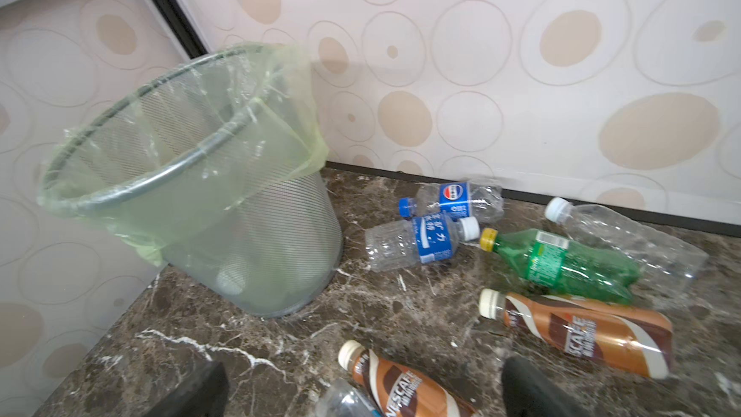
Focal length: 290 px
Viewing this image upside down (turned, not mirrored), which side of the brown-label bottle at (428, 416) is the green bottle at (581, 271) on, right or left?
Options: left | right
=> left
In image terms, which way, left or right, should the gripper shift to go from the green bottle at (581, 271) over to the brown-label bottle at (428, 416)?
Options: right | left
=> left
